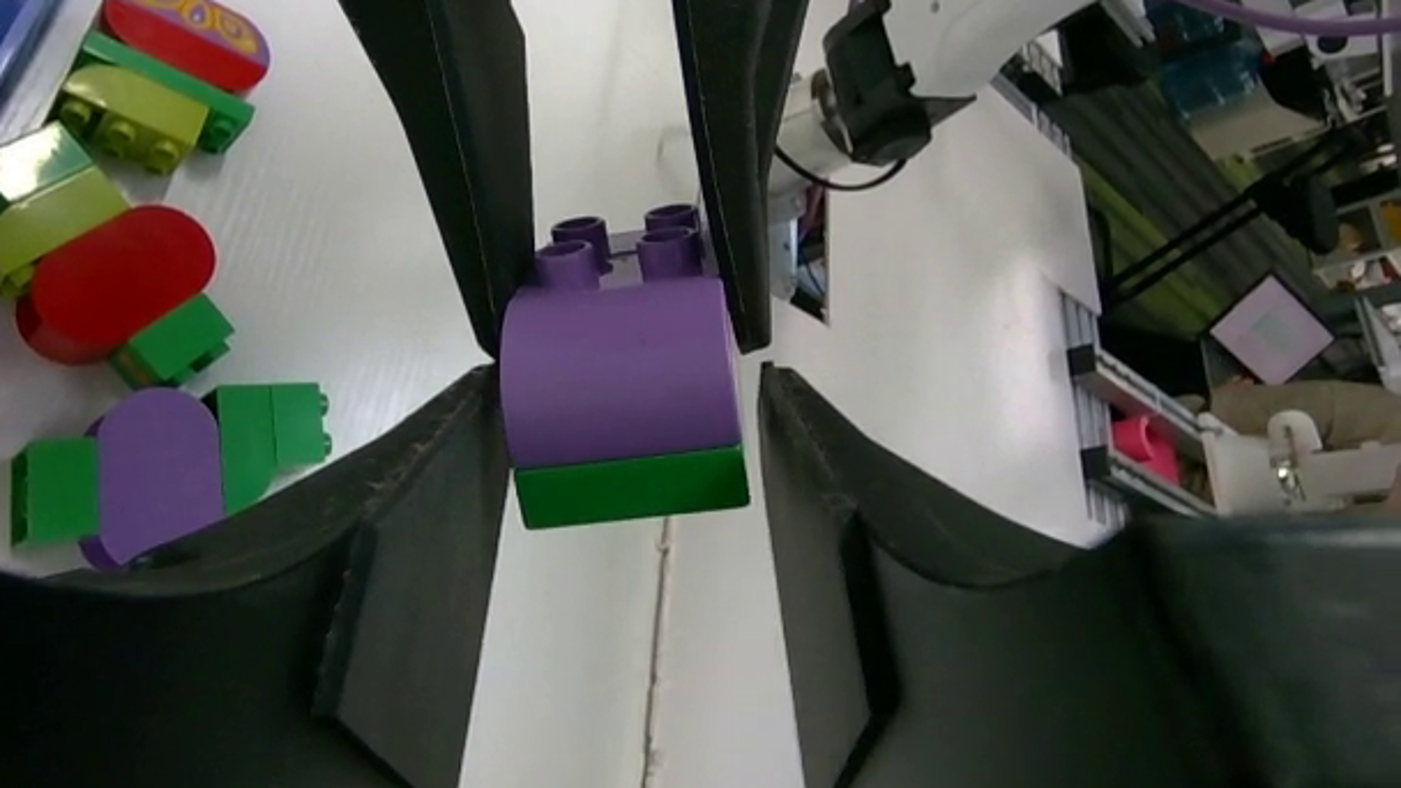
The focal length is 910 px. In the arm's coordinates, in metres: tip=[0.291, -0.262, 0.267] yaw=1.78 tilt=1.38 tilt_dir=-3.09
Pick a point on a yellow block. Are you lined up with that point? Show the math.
Yellow block: at (56, 215)
Going straight down, the gripper lands at: (631, 387)
Error right in the picture ≈ -0.080 m
Error up in the picture ≈ 0.107 m
Picture right, in the arm's axes = (cos(yaw), sin(yaw)) = (cos(1.78), sin(1.78)) = (-0.208, 0.978)
Picture up, in the arm's axes = (-sin(yaw), cos(yaw)) = (-0.978, -0.208)
Move = error right × picture right + error up × picture up = -0.080 × (-0.208, 0.978) + 0.107 × (-0.978, -0.208) = (-0.088, -0.100) m
Goal = tip + move = (0.291, -0.262) + (-0.088, -0.100) = (0.203, -0.362) m
Distance to move = √((-0.088)² + (-0.100)²) = 0.133 m
Lined up (within 0.02 m)? 0.133 ≥ 0.02, so no
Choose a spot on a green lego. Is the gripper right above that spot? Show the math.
Green lego: at (692, 480)
Going straight down, the gripper lands at: (631, 387)
Error right in the picture ≈ -0.006 m (as if seen from straight overhead; perspective puts the point's pixel right of the landing spot)
Error up in the picture ≈ -0.020 m
Picture right, in the arm's axes = (cos(yaw), sin(yaw)) = (cos(1.78), sin(1.78)) = (-0.208, 0.978)
Picture up, in the arm's axes = (-sin(yaw), cos(yaw)) = (-0.978, -0.208)
Move = error right × picture right + error up × picture up = -0.006 × (-0.208, 0.978) + (-0.020) × (-0.978, -0.208) = (0.021, -0.002) m
Goal = tip + move = (0.291, -0.262) + (0.021, -0.002) = (0.312, -0.264) m
Distance to move = √(0.021² + (-0.002)²) = 0.021 m
Lined up (within 0.02 m)? 0.021 ≥ 0.02, so no
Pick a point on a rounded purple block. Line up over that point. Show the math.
Rounded purple block: at (160, 436)
Going straight down, the gripper lands at: (631, 387)
Error right in the picture ≈ -0.031 m
Error up in the picture ≈ 0.039 m (as if seen from straight overhead; perspective puts the point's pixel below the landing spot)
Picture right, in the arm's axes = (cos(yaw), sin(yaw)) = (cos(1.78), sin(1.78)) = (-0.208, 0.978)
Picture up, in the arm's axes = (-sin(yaw), cos(yaw)) = (-0.978, -0.208)
Move = error right × picture right + error up × picture up = -0.031 × (-0.208, 0.978) + 0.039 × (-0.978, -0.208) = (-0.032, -0.038) m
Goal = tip + move = (0.291, -0.262) + (-0.032, -0.038) = (0.259, -0.300) m
Distance to move = √((-0.032)² + (-0.038)²) = 0.050 m
Lined up to begin with (within 0.02 m)? 0.050 ≥ 0.02, so no
